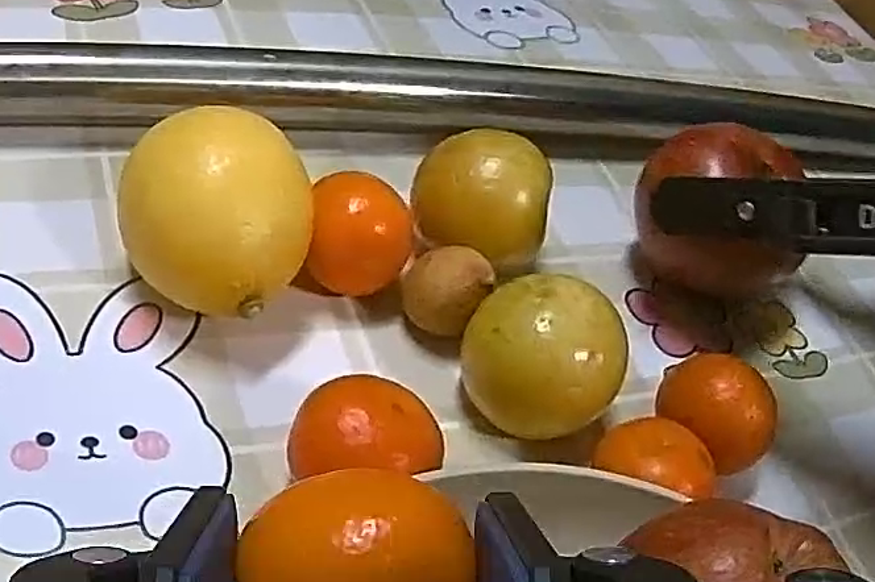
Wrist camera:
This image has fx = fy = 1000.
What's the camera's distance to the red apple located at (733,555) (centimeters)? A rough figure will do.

19 cm

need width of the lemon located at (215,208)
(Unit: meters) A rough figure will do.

0.05 m

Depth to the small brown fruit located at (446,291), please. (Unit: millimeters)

282 mm

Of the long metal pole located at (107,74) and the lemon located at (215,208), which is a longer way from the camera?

the long metal pole

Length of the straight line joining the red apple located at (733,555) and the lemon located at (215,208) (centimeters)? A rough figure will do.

15 cm

